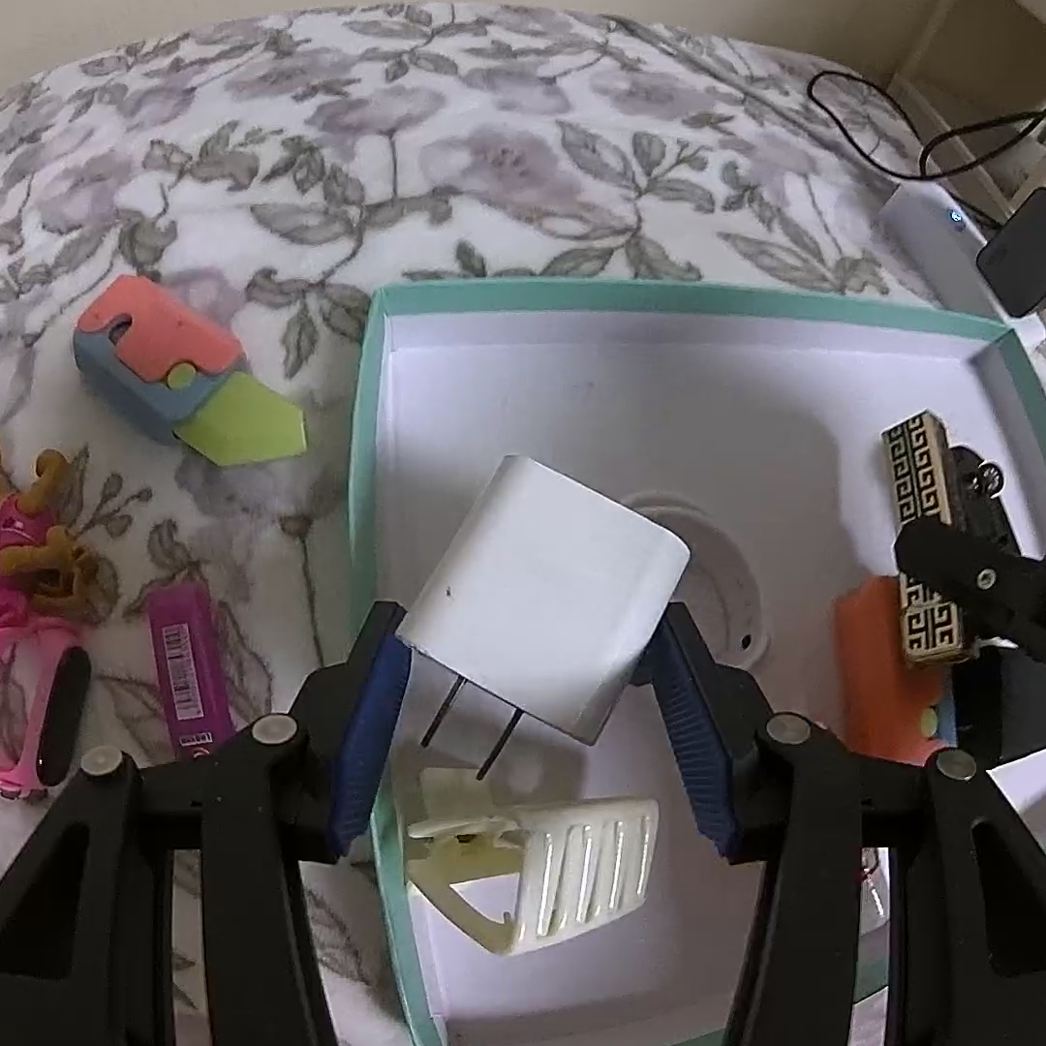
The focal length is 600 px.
Is the white plastic cube-shaped charger block's width under 2 cm? Reply YES or NO.
NO

how far the white plastic cube-shaped charger block seen at x=551, y=588 from the pink watch seen at x=55, y=706
The 3D distance between the white plastic cube-shaped charger block seen at x=551, y=588 and the pink watch seen at x=55, y=706 comes to 14.7 cm.

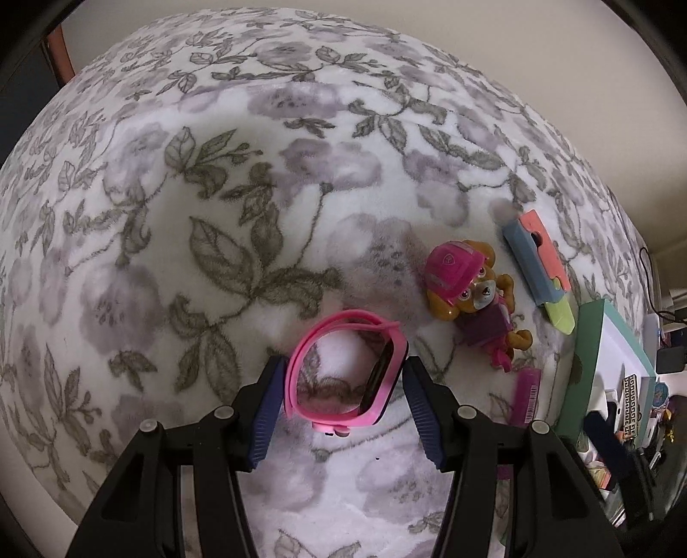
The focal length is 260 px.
Is the pink watch's width under 10 cm? Reply YES or NO.
YES

how far the floral bedspread seen at x=239, y=177 from the pink watch seen at x=385, y=372
The 3D distance between the floral bedspread seen at x=239, y=177 and the pink watch seen at x=385, y=372 comes to 14.0 cm.

